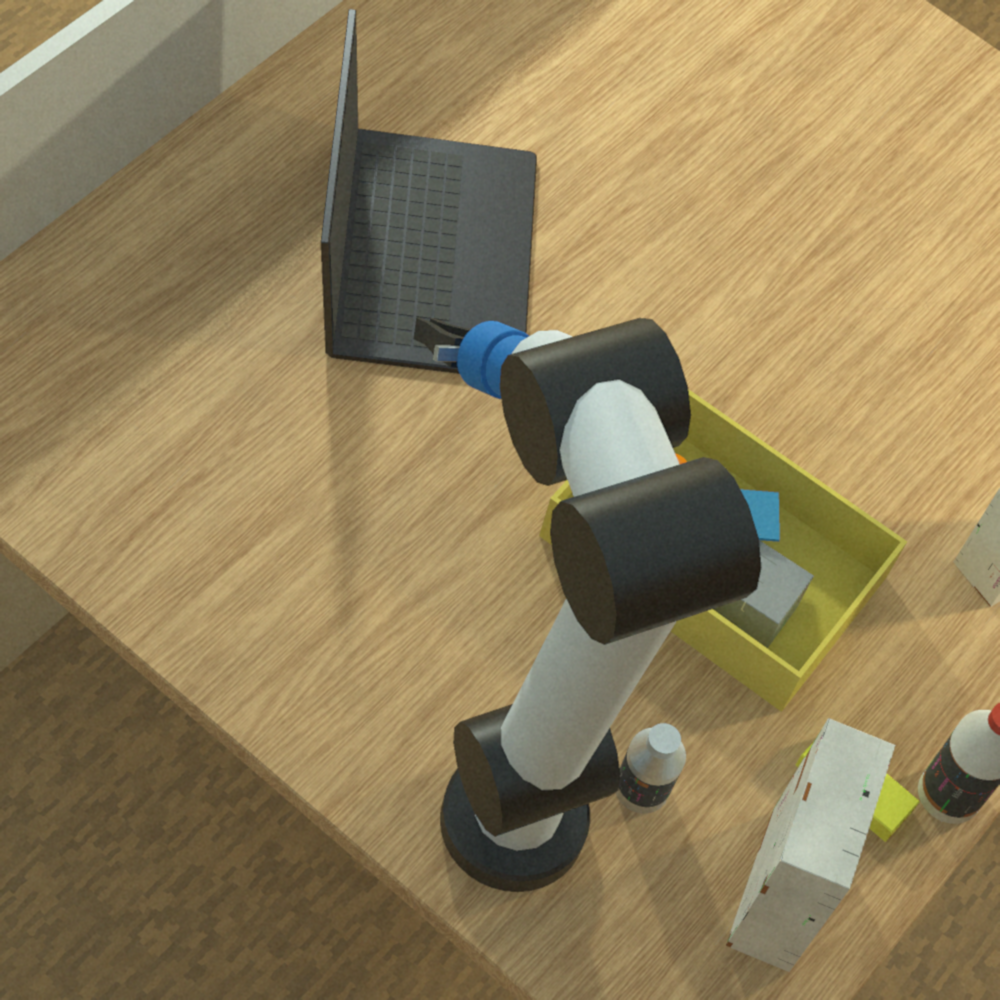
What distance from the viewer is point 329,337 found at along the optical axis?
235.2 cm

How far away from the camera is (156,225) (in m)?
2.442

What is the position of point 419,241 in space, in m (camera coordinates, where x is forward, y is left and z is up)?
(2.463, 0.087, 0.279)

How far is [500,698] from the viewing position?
7.251 ft

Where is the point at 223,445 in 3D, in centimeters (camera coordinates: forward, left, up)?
(231.3, 28.0, 5.5)

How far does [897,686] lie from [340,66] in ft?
3.096

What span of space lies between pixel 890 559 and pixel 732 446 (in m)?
0.204

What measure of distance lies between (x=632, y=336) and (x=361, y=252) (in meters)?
0.750

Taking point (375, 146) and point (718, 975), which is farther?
point (375, 146)

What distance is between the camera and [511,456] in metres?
2.354

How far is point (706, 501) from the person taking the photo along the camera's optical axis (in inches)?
62.46

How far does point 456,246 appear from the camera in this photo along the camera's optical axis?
2.468 m

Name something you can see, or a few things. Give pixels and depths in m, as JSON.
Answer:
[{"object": "bottle", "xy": [651, 768], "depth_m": 2.098}]

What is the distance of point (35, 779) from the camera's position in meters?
3.038

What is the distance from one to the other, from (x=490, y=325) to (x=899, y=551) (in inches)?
23.60

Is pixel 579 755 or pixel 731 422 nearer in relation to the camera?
pixel 579 755

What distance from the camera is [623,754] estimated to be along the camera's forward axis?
7.209 feet

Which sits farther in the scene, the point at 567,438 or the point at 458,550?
the point at 458,550
